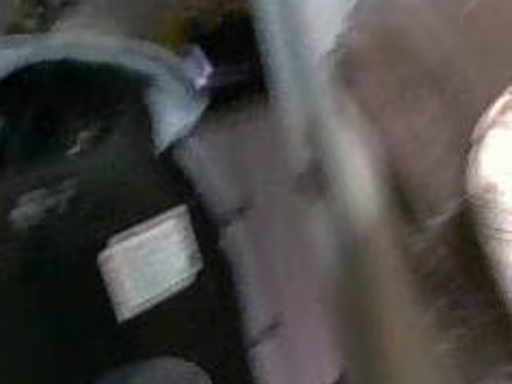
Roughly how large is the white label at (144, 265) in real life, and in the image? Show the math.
Real span ≈ 6.5 cm
Endpoints: (106, 284), (194, 243)
Span in the image = √((194 − 106)² + (284 − 243)²) = 97 px
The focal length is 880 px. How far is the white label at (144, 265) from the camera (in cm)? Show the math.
Depth = focal length × real span / span in the image = 880 × 6.5 / 97 = 59.0 cm
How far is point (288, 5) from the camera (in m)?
0.56
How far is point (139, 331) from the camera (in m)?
0.55
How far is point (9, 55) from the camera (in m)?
0.67
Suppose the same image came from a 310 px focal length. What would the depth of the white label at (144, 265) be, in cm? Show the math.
Depth = focal length × real span / span in the image = 310 × 6.5 / 97 = 20.8 cm
